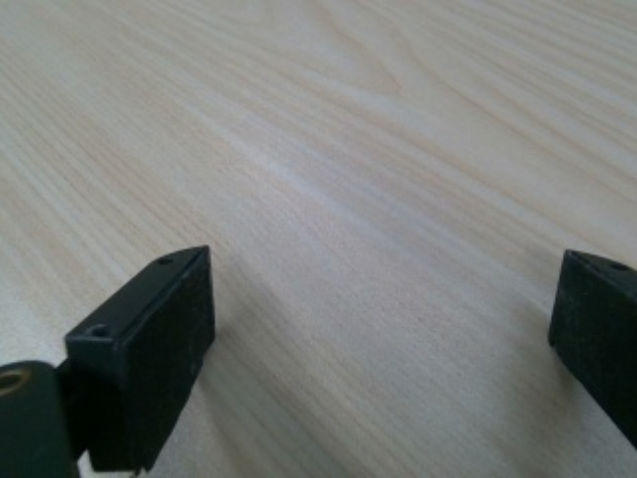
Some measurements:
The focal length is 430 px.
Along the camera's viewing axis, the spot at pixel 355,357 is 10.3cm out.
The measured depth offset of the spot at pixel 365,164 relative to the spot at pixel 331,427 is 3.3cm.
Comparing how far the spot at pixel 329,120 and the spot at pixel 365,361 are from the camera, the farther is the spot at pixel 329,120.
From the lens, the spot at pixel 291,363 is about 10.3cm away.
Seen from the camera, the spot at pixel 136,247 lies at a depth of 11.9cm.
